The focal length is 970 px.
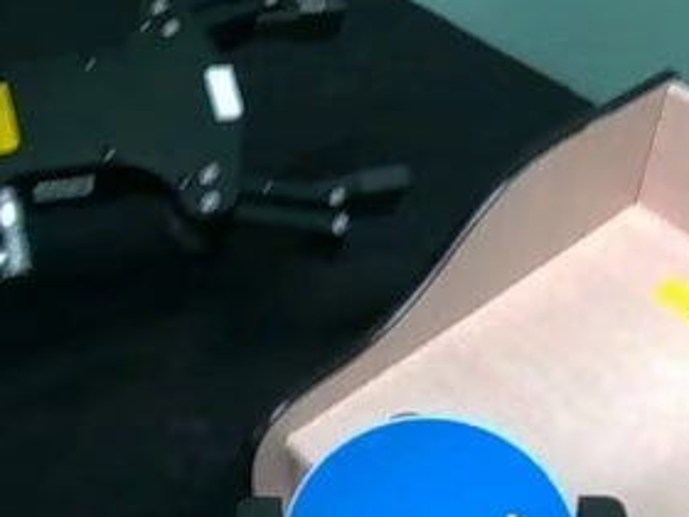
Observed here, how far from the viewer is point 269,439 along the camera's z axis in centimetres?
28.0

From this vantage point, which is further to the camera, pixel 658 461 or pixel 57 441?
pixel 57 441

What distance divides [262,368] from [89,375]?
0.071 meters

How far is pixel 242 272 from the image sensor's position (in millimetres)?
458

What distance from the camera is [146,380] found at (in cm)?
40.8

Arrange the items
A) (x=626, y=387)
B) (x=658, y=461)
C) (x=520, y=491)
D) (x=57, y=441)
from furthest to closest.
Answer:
(x=57, y=441), (x=626, y=387), (x=658, y=461), (x=520, y=491)

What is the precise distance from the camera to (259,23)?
1.155 ft

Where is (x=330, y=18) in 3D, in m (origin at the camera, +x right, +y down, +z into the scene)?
(-0.005, -0.090, 0.361)

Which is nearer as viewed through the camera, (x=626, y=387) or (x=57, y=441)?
(x=626, y=387)

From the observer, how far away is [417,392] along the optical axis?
29.8 cm

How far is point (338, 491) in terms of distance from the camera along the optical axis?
0.525 feet

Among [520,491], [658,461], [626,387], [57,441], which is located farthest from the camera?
[57,441]

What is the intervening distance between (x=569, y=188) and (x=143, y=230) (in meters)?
0.231

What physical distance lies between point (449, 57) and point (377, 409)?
1.191ft

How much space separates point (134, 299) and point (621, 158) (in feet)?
0.739

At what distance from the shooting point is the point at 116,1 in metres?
0.651

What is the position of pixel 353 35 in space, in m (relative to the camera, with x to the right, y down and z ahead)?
(0.006, -0.144, 0.622)

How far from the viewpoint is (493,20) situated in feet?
2.031

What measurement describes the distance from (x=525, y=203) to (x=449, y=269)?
3.5 cm

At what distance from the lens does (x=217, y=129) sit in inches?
12.43

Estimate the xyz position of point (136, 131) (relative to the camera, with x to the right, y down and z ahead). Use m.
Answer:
(-0.066, -0.040, 0.309)
